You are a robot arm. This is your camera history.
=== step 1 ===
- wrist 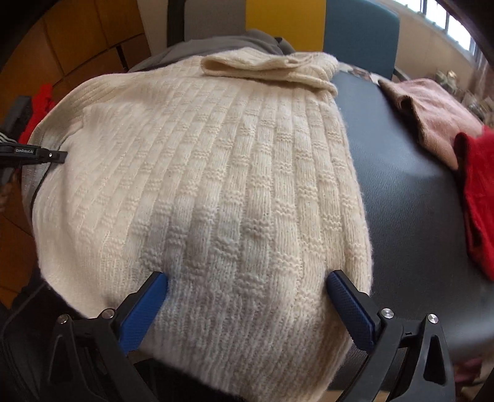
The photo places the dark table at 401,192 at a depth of 17 centimeters.
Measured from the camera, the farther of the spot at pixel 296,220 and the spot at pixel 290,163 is the spot at pixel 290,163.
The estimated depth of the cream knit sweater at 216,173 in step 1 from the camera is 13 centimeters.
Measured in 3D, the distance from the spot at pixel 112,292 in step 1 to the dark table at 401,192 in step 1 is 29 centimeters.
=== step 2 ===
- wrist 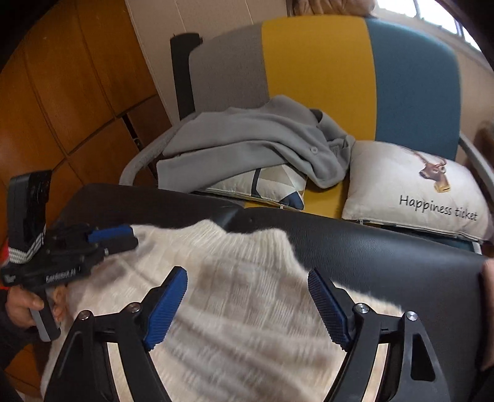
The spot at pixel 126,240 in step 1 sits 11 centimeters from the camera.
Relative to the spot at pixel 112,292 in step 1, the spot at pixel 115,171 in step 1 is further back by 5 centimeters.
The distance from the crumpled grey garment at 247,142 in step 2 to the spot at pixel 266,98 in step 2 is 26 centimeters.
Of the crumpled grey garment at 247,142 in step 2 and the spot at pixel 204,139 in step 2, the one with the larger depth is the spot at pixel 204,139 in step 2.
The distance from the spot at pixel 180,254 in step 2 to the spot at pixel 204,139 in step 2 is 45 centimeters.
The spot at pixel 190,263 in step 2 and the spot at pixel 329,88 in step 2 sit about 62 centimeters from each other.
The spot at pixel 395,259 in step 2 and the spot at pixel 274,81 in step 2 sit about 63 centimeters from each other.
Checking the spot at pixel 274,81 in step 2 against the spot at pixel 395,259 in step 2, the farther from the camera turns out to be the spot at pixel 274,81 in step 2.
